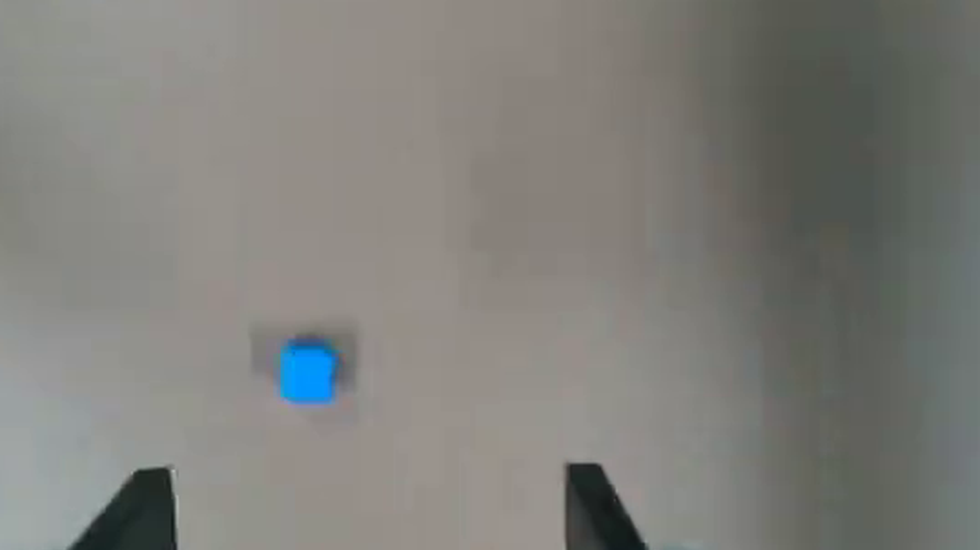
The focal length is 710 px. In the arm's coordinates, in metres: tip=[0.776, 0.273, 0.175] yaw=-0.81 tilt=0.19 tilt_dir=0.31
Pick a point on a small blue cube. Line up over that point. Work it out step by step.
Small blue cube: at (308, 366)
Going straight down, the gripper lands at: (366, 368)
Offset right in the image: about -0.025 m
Offset up in the image: about 0.003 m
Image right, in the arm's axes = (cos(yaw), sin(yaw)) = (cos(-0.81), sin(-0.81)) = (0.689, -0.724)
Image up, in the arm's axes = (-sin(yaw), cos(yaw)) = (0.724, 0.689)
Move = offset right * image right + offset up * image up = -0.025 * (0.689, -0.724) + 0.003 * (0.724, 0.689) = (-0.015, 0.020) m
New position = tip + move = (0.776, 0.273) + (-0.015, 0.020) = (0.761, 0.293) m
Length of the move = sqrt((-0.015)^2 + 0.020^2) = 0.025 m
Lined up already (within 0.02 m)? 0.025 >= 0.02, so no
